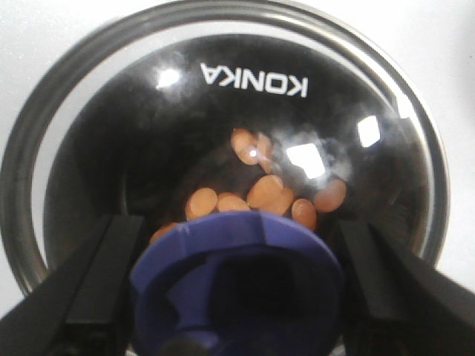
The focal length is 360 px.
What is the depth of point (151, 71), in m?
0.213
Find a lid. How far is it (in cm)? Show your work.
Pixel: (154, 101)
Opposite edges: (6, 152), (431, 123)
Apparent span = √((431 − 6)² + (152 − 123)²) = 426 px
Physical span ≈ 23.3 cm
Depth = focal length × physical span / apparent span = 360 × 23.3 / 426 = 19.7 cm
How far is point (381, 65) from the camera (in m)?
0.203
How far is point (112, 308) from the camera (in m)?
0.076
